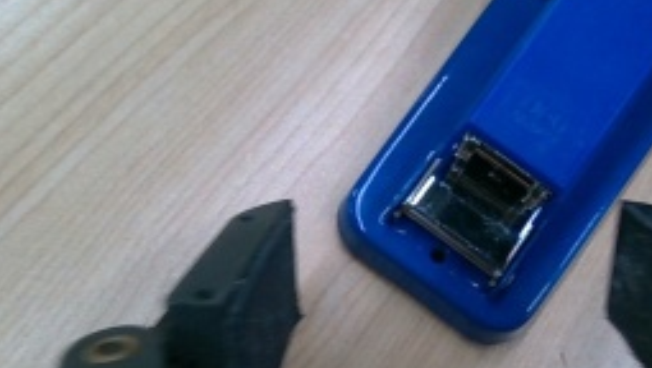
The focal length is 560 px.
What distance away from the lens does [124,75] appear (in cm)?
14.5

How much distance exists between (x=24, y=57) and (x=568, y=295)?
5.59 inches

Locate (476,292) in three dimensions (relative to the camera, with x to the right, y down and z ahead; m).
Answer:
(0.032, 0.023, 0.114)

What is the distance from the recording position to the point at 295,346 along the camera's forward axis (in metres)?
0.119

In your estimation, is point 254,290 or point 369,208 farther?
point 369,208

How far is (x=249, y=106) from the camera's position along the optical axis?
0.142m

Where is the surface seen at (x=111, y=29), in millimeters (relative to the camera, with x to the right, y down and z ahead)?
(-52, -38, 150)

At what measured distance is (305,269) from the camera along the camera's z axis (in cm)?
12.6

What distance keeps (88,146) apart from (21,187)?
16mm

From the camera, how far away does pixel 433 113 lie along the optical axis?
13.4cm

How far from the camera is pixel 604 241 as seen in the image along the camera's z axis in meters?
0.129

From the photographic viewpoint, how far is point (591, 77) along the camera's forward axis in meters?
0.099

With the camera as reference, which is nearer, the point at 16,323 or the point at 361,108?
the point at 16,323

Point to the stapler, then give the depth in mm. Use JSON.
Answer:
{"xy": [574, 93], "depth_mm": 99}

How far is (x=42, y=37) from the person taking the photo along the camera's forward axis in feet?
0.486

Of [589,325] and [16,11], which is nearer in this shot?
[589,325]

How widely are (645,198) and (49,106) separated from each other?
5.82 inches

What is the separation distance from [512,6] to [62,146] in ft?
0.378
